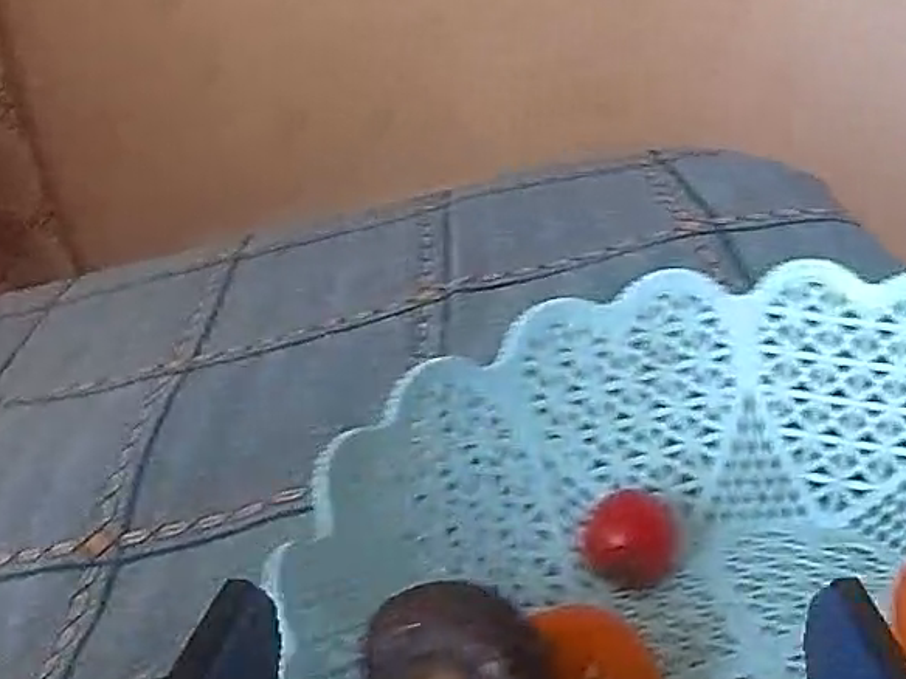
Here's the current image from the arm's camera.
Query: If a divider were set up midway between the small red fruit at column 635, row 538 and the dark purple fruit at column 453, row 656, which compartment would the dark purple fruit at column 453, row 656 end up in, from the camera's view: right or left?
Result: Left
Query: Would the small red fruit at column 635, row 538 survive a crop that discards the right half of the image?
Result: No
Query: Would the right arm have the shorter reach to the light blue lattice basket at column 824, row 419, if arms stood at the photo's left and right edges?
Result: Yes
